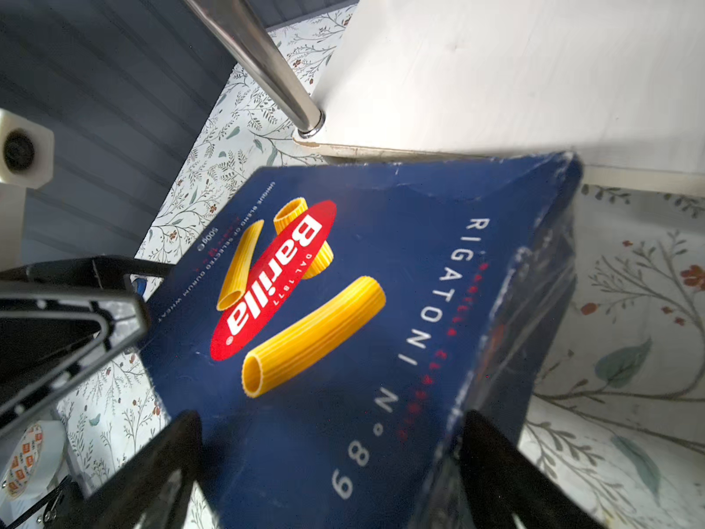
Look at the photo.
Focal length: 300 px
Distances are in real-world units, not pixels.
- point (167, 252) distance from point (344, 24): 0.417 metres
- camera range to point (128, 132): 0.485 metres
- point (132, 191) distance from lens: 0.510 metres
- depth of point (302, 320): 0.109 metres
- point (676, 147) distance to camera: 0.145 metres
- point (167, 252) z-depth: 0.441 metres
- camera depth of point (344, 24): 0.425 metres
